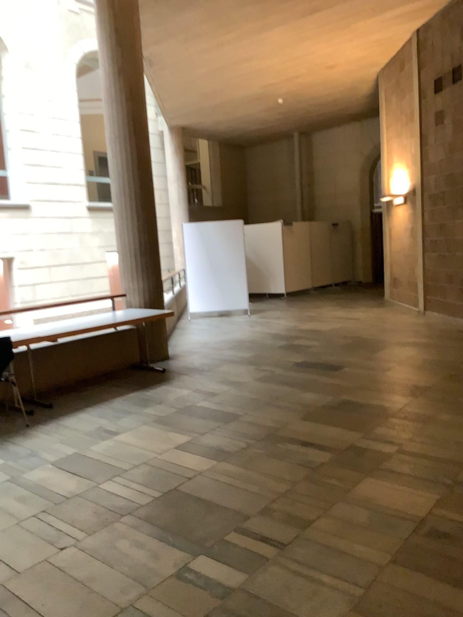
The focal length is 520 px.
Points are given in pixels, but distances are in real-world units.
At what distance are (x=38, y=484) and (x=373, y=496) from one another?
6.82ft

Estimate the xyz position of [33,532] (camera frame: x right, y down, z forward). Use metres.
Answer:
(-1.05, 1.20, 2.74)

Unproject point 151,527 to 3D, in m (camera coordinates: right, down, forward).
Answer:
(-0.42, 1.16, 2.70)

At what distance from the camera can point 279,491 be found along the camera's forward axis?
300cm

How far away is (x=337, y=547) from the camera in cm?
243

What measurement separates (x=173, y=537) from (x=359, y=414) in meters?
2.09

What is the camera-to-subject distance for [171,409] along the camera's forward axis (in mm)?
4676

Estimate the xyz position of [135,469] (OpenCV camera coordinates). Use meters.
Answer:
(-0.65, 1.08, 3.42)

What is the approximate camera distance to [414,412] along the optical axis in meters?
4.15

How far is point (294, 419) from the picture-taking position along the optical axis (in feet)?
13.8

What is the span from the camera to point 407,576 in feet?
7.22

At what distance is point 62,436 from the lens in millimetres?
4129

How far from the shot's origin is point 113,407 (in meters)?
4.82

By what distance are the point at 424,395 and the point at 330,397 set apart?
2.66 feet

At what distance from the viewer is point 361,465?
10.8ft

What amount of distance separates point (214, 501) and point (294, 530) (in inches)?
21.2
